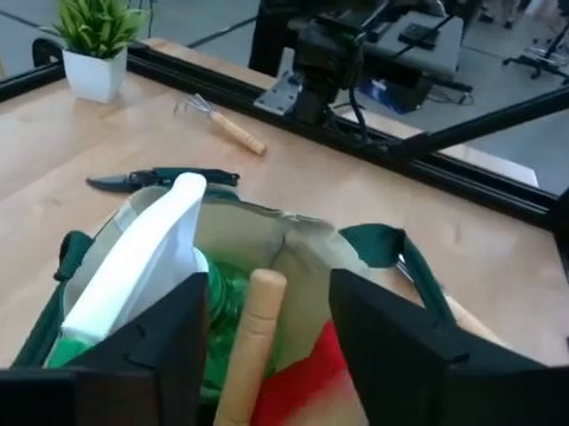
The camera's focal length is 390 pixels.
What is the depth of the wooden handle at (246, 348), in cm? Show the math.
Physical size ≈ 1.6 cm
Edges: (234, 345), (268, 354)
Apparent size = √((268 − 234)² + (354 − 345)²) = 35 px
Depth = focal length × physical size ÷ apparent size = 390 × 1.6 ÷ 35 = 17.8 cm
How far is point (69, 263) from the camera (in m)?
0.166
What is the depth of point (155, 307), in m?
0.082
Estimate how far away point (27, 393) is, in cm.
3.6
